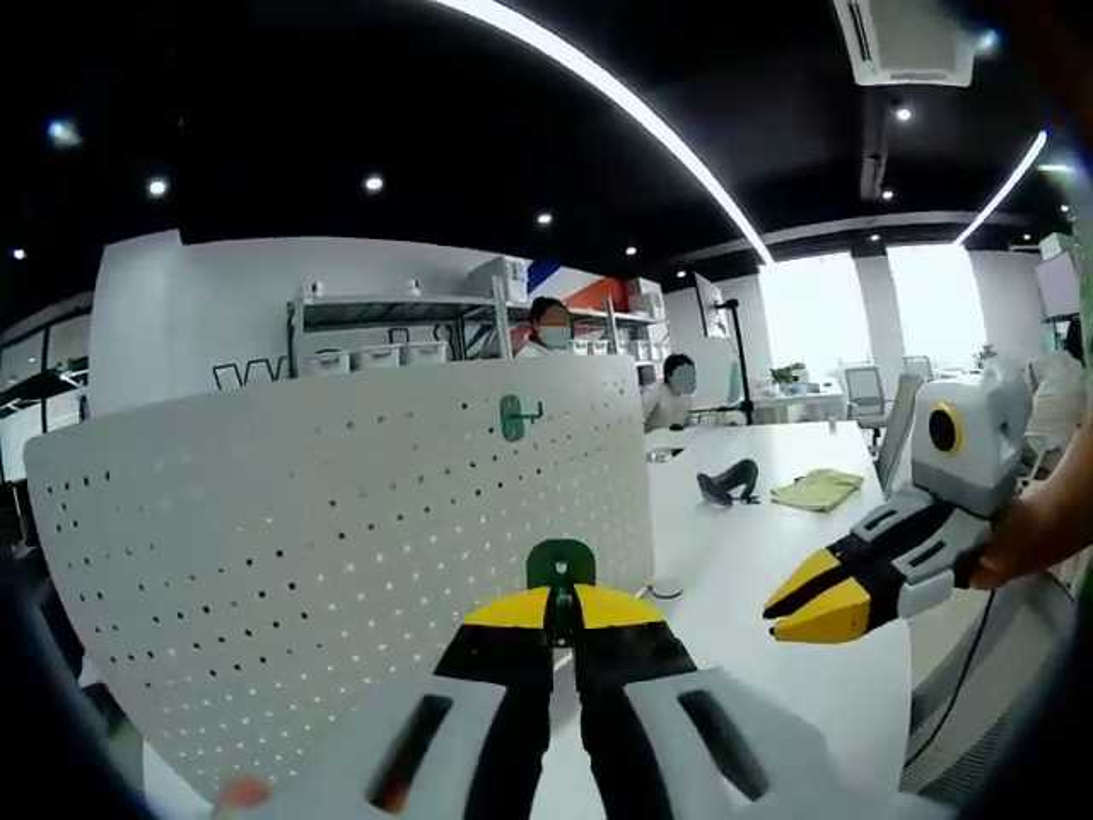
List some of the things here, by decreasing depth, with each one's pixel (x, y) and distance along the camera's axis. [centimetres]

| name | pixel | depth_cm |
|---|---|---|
| green potted plant | [791, 374] | 321.4 |
| white storage bin | [414, 352] | 217.3 |
| white storage bin | [373, 356] | 198.7 |
| white storage bin | [333, 361] | 180.4 |
| metal shelf rack | [304, 313] | 173.9 |
| yellow-green cloth | [822, 489] | 70.9 |

